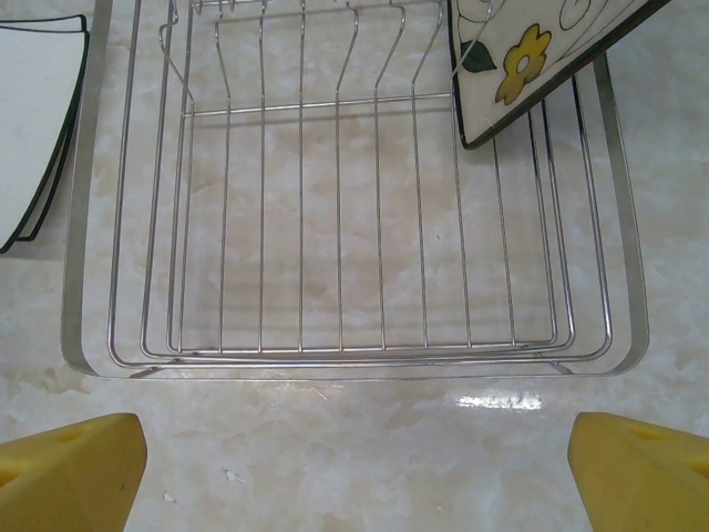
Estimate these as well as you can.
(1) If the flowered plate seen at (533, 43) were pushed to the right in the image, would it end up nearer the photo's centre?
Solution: No
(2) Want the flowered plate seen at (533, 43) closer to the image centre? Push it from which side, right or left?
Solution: Right
